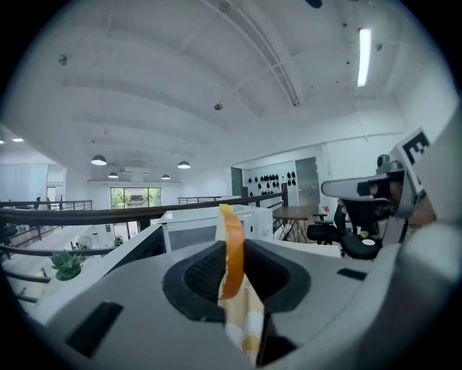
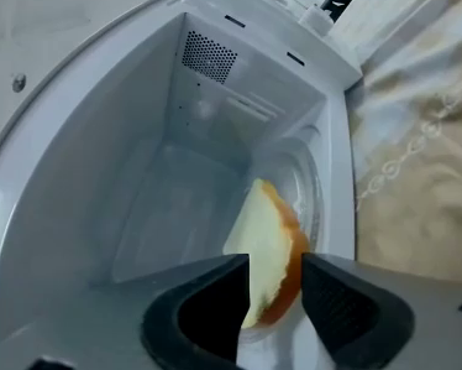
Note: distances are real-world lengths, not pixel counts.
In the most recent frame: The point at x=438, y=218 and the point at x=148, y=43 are 26 cm apart.
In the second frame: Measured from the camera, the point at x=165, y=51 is 16 cm away.
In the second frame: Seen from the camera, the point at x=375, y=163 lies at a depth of 15 cm.
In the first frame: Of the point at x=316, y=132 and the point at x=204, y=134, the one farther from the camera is the point at x=204, y=134.
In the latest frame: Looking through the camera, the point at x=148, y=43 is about 13 cm away.
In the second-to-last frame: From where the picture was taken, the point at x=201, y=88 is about 212 cm away.
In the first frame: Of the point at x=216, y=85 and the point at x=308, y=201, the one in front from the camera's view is the point at x=216, y=85.
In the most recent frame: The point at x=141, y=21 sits 12 cm from the camera.
